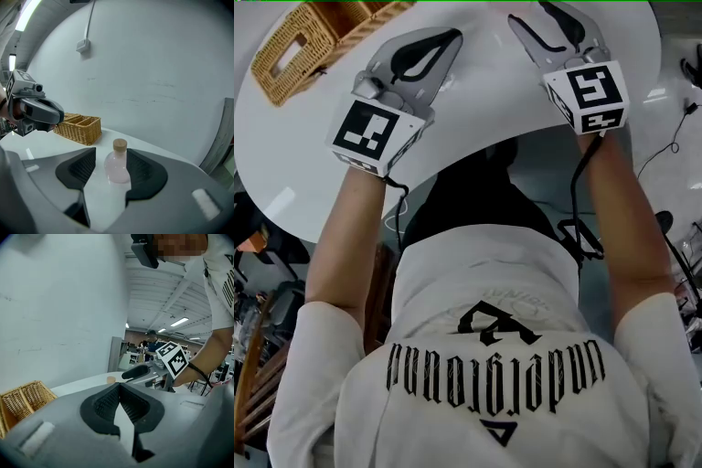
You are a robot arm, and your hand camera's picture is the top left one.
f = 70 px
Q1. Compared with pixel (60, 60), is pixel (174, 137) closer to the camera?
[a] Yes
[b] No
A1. [a] Yes

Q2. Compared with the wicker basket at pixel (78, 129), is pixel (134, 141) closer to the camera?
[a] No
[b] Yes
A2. [a] No

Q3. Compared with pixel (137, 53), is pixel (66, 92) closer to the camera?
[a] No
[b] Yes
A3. [a] No

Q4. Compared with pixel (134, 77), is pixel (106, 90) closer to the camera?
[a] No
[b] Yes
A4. [a] No

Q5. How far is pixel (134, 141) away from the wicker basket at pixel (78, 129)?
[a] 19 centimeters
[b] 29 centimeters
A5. [b] 29 centimeters

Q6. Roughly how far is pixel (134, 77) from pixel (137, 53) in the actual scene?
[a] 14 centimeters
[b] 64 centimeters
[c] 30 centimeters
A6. [a] 14 centimeters

